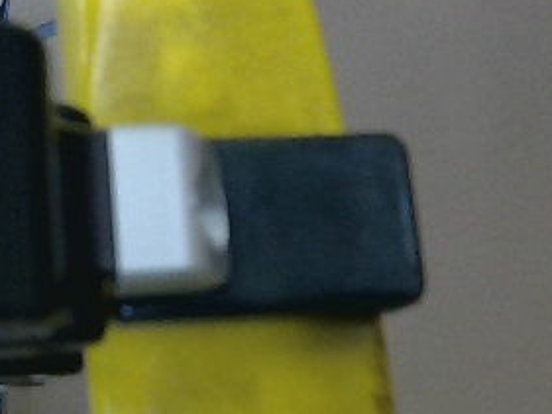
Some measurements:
pixel (254, 360) distance from lens: 10.9 cm
depth to pixel (126, 281): 8.1 cm
camera range to pixel (494, 79): 34.5 cm
pixel (52, 189) depth estimate: 7.5 cm
lens-to-pixel (519, 230) distance: 33.1 cm
